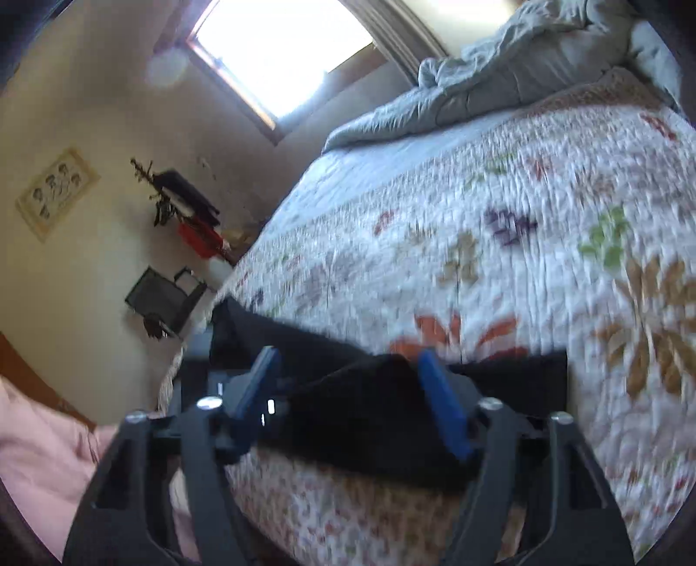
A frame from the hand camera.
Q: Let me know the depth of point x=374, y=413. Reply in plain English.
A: Its depth is about 0.8 feet.
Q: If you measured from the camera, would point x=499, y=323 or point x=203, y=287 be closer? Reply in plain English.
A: Closer: point x=499, y=323
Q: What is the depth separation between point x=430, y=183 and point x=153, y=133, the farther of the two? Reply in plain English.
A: Around 4.5 feet, I think.
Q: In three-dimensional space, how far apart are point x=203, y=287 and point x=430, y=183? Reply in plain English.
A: My estimate is 6.5 feet.
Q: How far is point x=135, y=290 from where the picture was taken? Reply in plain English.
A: Approximately 5.9 feet.
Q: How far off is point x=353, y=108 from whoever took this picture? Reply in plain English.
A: Around 5.6 feet.
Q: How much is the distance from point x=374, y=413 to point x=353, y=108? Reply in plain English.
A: It's about 6.9 feet.
